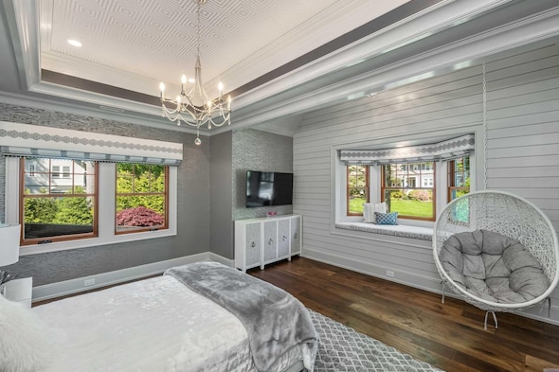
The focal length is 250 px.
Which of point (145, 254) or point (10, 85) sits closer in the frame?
point (10, 85)

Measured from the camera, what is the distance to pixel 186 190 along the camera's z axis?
454 cm

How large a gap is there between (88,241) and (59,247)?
309mm

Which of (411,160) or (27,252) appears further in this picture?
(411,160)

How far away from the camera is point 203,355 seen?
1.42 metres

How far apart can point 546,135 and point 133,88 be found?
5.15 meters

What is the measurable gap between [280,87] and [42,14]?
2306 millimetres

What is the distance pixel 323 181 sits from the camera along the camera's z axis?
15.7 ft

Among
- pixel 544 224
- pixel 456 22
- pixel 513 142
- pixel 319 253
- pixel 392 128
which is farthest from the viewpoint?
pixel 319 253

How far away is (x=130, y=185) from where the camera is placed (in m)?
4.01

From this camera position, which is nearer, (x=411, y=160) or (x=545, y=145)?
(x=545, y=145)

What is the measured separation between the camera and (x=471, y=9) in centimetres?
166

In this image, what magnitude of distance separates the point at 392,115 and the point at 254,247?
10.3 ft

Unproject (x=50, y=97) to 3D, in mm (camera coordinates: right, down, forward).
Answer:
(-2781, -1084, 3076)

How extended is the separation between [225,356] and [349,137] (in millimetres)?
3786

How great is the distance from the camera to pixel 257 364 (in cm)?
158

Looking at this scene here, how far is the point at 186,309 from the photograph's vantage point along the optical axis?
1.82 metres

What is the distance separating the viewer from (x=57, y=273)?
3340mm

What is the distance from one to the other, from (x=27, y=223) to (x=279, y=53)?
3866 millimetres

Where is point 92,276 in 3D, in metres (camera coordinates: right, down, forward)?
(-2.66, 1.29, 3.57)

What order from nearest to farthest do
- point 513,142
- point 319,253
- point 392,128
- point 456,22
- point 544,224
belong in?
point 456,22, point 544,224, point 513,142, point 392,128, point 319,253

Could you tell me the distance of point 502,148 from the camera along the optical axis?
290 cm

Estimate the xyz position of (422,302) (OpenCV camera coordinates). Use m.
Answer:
(1.81, 1.48, 3.09)
